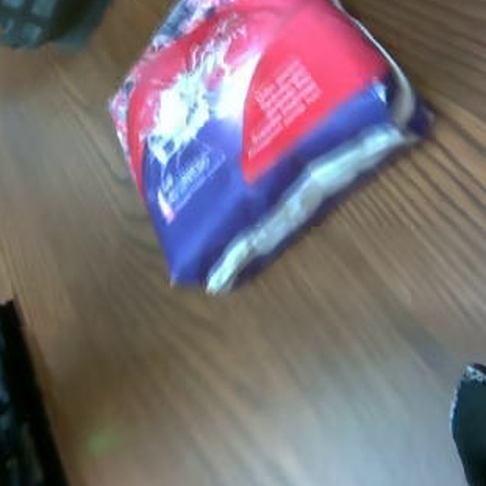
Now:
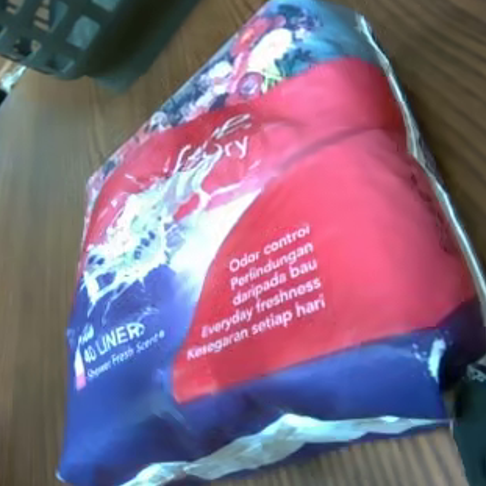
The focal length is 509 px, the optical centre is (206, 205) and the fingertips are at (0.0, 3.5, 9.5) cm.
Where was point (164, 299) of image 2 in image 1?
[218, 137]
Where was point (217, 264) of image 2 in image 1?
[249, 102]
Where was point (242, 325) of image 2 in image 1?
[277, 124]
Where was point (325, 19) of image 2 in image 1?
out of view
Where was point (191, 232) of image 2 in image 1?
[224, 91]
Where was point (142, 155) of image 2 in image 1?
[160, 66]
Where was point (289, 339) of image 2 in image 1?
[308, 116]
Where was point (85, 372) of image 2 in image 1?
[172, 209]
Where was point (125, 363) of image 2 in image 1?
[203, 185]
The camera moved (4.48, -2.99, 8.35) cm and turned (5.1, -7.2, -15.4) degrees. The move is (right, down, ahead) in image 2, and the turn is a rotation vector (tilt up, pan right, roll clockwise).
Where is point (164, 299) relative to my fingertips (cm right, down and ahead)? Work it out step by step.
Same point in image 1: (218, 137)
Lens distortion: small
Corrected for the turn = (218, 137) rotated by (-5.1, 7.2, 15.4) degrees = (293, 196)
Parallax in x = 293 - 164 = 129 px
Pixels from centre = 293 - 206 = 87 px
Depth = (focal length * move right - pixels from centre * move ahead) / parallax = (509 * 4.48 - 87 * 8.35) / 129 = (2280.32 - 726.45) / 129 = 1553.87 / 129 = 12.0 cm
Right of the camera = (x - centre x) * depth / focal length = (164 - 206) * 12.0 / 509 = -1.0 cm
Down from the camera = (y - centre y) * depth / focal length = (299 - 205) * 12.0 / 509 = 2.2 cm
Offset = (right, down, depth) - fingertips = (-1.0, 2.2, 12.0) - (0.0, 3.5, 9.5) = (-1.0, -1.3, 2.5) cm
Between the fingers? no
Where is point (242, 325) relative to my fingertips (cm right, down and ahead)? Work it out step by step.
Same point in image 1: (277, 124)
Lens distortion: small
Corrected for the turn = (277, 124) rotated by (-5.1, 7.2, 15.4) degrees = (356, 199)
Parallax in y = 199 - 325 = -126 px
Pixels from centre = 199 - 205 = -6 px
Depth = (focal length * move down - pixels from centre * move ahead) / parallax = (509 * (-2.99) - (-6) * 8.35) / (-126) = (-1521.91 - (-50.1)) / (-126) = -1471.81 / (-126) = 11.7 cm
Right of the camera = (x - centre x) * depth / focal length = (242 - 206) * 11.7 / 509 = 0.8 cm
Down from the camera = (y - centre y) * depth / focal length = (325 - 205) * 11.7 / 509 = 2.8 cm
Offset = (right, down, depth) - fingertips = (0.8, 2.8, 11.7) - (0.0, 3.5, 9.5) = (0.8, -0.7, 2.2) cm
Between the fingers? no
